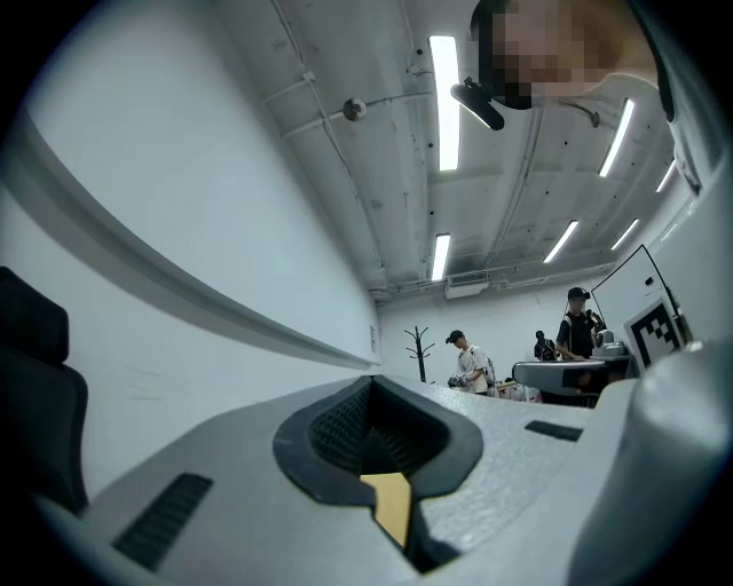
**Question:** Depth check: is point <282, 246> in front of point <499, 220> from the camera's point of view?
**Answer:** Yes

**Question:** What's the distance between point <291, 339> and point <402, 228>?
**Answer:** Approx. 238 cm

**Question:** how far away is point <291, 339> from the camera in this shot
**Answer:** Approx. 134 cm

